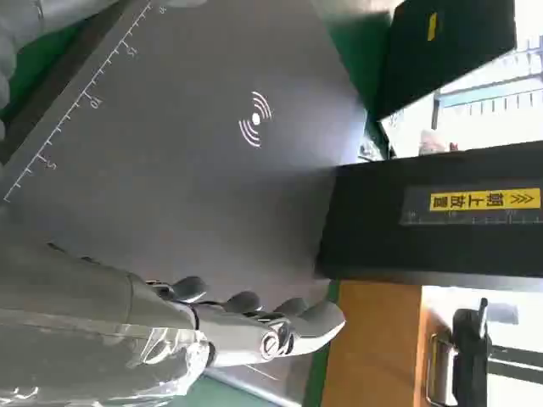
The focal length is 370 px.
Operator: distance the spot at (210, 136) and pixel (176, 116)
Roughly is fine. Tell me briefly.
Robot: Approximately 4 cm.
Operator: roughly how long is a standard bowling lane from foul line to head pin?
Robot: It's 60 feet, about 18.3 m, from the foul line to the head pin.
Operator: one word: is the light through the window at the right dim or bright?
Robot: Bright
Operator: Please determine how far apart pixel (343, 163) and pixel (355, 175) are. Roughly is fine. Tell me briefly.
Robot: Roughly 4 cm.
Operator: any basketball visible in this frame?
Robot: No, none visible.
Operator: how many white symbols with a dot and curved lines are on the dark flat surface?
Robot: Just one.
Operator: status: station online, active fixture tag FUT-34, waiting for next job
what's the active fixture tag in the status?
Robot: FUT-34
